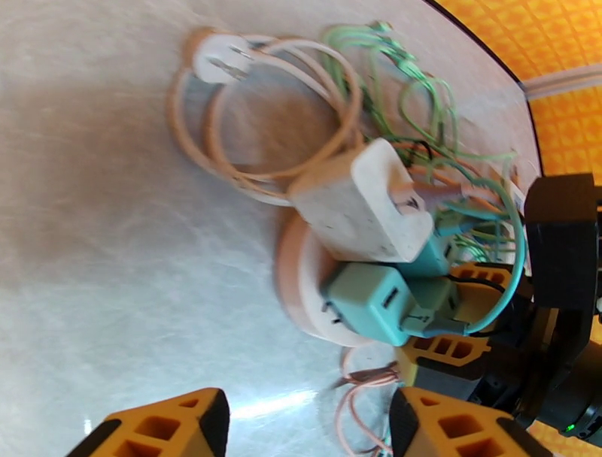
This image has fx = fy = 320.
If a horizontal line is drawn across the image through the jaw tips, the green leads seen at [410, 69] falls above it.
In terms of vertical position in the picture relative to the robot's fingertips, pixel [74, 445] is further down.
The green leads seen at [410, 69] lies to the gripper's right.
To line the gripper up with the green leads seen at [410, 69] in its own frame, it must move 114 millimeters up.
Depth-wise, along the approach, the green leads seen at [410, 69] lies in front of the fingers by 266 millimeters.
